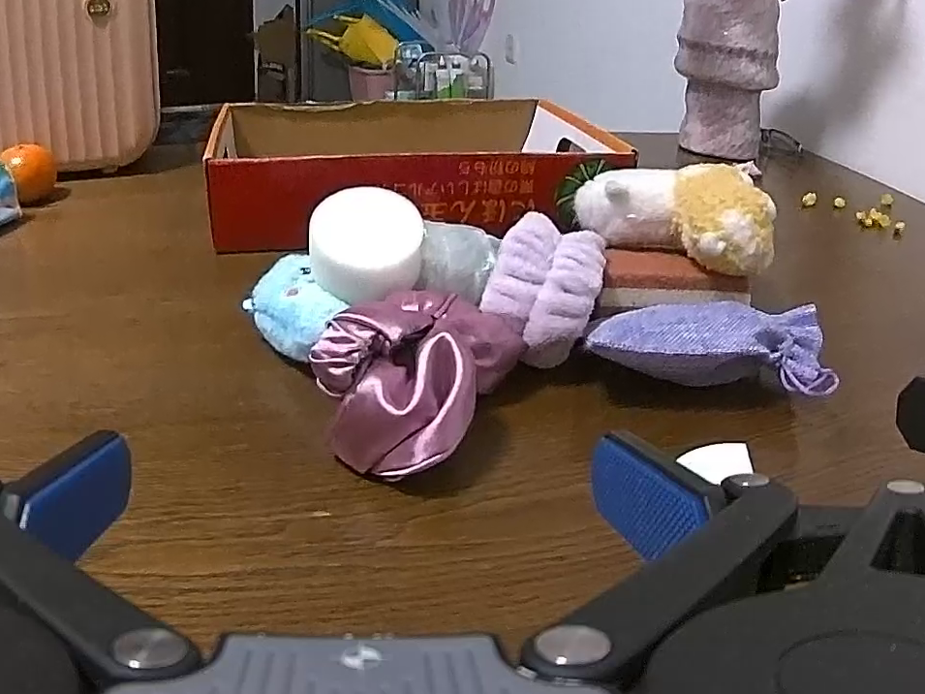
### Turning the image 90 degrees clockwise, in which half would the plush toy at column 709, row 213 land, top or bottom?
bottom

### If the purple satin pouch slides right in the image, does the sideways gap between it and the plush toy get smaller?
yes

